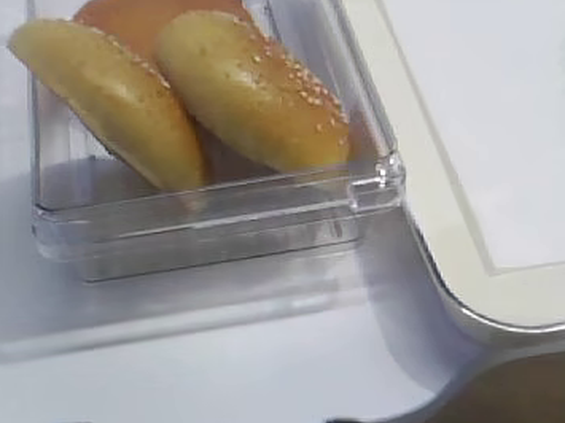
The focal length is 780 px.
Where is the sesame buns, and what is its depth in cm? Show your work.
Pixel: (242, 86)
Endpoints: (171, 20), (333, 169)
Apparent span = sqrt((333 - 171)^2 + (169 - 20)^2) = 220 px
True span: about 8.2 cm
Depth = focal length * true span / apparent span = 780 * 8.2 / 220 = 29.1 cm
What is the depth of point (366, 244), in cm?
34.2
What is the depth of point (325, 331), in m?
0.317
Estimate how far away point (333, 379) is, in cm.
30.4
